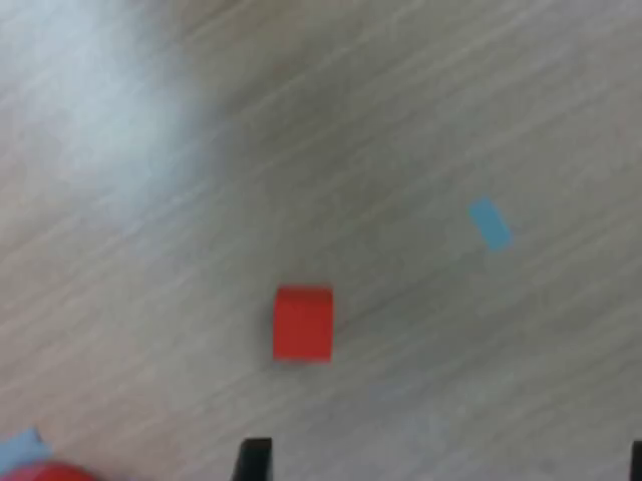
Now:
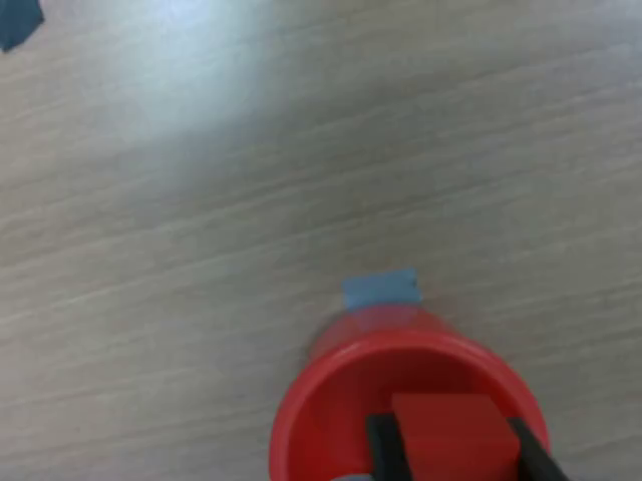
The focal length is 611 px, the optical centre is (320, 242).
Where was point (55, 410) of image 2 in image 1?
out of view
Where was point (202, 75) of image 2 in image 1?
out of view
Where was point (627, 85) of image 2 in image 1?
[150, 217]
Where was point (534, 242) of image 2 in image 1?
[128, 372]
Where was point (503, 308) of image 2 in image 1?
[125, 435]
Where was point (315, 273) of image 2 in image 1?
out of view
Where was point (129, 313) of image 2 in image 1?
out of view
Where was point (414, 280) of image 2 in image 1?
[39, 433]
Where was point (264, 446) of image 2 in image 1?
out of view
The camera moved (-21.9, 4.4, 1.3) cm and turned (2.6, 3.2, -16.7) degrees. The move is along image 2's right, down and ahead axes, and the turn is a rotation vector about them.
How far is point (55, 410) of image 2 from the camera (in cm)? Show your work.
Same point in image 1: out of view, so can't triangulate
Estimated depth ≈ 28.8 cm
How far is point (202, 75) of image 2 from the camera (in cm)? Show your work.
Same point in image 1: out of view, so can't triangulate
Estimated depth ≈ 26.5 cm
